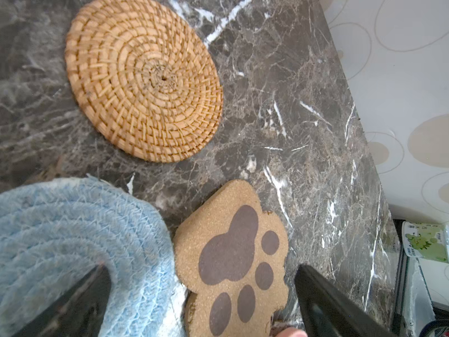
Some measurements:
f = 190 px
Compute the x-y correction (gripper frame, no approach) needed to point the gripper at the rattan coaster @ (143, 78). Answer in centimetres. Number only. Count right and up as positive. (-3.9, 8.1)
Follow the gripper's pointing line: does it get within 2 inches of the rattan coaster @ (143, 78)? No
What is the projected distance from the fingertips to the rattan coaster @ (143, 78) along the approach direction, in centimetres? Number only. 7.2
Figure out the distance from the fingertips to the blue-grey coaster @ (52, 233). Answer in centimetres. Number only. 7.5
